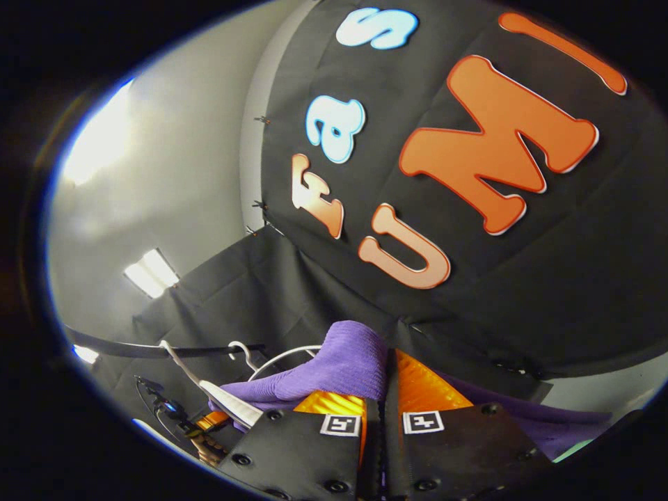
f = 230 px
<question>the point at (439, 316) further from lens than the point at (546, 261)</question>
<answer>Yes.</answer>
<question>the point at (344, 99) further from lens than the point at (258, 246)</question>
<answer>No.</answer>
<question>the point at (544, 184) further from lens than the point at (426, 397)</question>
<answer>Yes.</answer>
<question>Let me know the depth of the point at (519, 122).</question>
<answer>232mm.</answer>
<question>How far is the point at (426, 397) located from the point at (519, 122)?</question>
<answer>483mm.</answer>
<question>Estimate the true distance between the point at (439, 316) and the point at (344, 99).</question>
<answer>923mm.</answer>
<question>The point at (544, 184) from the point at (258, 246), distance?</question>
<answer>1491mm.</answer>
